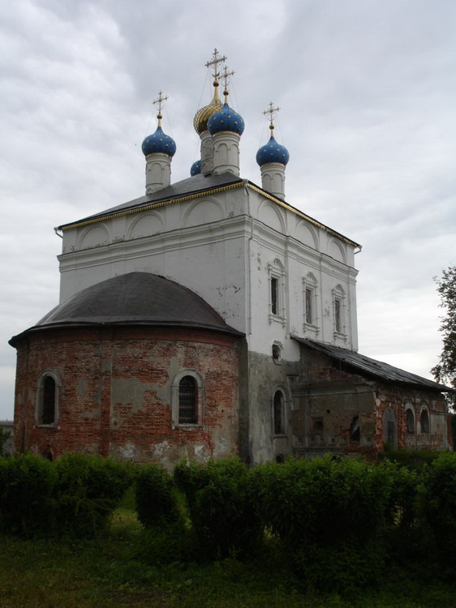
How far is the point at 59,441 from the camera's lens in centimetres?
1391

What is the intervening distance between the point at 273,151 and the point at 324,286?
545cm

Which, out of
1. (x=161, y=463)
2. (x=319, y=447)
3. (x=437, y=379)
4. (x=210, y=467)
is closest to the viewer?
(x=210, y=467)

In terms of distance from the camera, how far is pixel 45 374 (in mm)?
14391

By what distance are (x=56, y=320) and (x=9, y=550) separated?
709 cm

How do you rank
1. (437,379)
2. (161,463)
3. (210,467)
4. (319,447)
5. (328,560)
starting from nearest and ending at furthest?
(328,560) < (210,467) < (161,463) < (319,447) < (437,379)

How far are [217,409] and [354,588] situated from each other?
871cm

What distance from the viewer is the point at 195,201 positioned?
1747 cm

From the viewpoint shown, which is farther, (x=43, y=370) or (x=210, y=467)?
(x=43, y=370)

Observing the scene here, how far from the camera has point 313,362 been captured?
1742cm

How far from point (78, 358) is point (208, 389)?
306 cm

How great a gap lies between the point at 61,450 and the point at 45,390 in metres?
1.53

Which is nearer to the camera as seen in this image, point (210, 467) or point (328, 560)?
point (328, 560)

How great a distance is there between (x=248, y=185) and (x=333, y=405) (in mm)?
6242

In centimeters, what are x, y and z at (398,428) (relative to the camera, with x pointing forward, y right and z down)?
(1703, 462, 337)

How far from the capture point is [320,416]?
16781 millimetres

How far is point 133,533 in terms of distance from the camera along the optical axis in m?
8.98

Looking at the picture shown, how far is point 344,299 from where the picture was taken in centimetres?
2123

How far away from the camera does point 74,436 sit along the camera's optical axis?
45.1ft

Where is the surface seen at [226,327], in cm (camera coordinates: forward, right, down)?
(1551, -3, 59)

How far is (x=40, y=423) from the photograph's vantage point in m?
14.4

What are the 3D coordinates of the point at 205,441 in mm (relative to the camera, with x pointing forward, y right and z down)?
(14359, -509, 3139)
